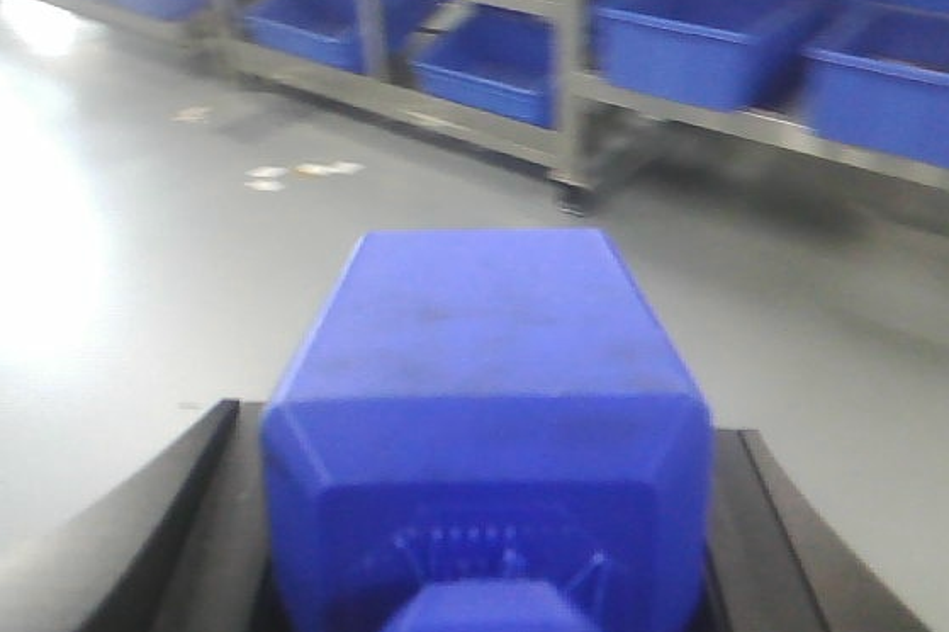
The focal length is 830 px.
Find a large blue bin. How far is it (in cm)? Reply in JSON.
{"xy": [486, 415], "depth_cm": 8.8}
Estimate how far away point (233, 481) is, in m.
0.102
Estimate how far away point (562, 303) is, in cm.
10.8
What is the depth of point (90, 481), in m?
1.463
